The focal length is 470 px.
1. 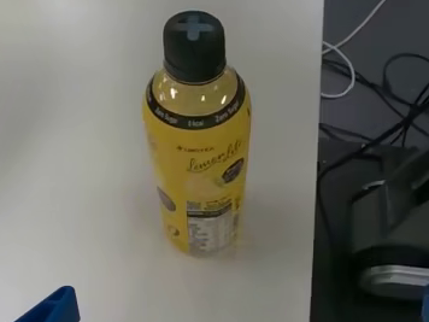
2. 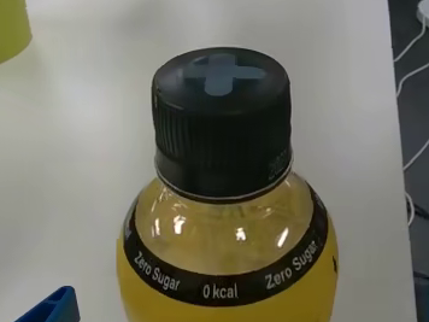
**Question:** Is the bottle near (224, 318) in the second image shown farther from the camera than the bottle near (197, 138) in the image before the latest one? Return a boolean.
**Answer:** False

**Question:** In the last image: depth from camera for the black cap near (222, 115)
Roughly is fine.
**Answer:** 91 mm.

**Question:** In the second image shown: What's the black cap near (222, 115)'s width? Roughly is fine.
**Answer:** 29 mm.

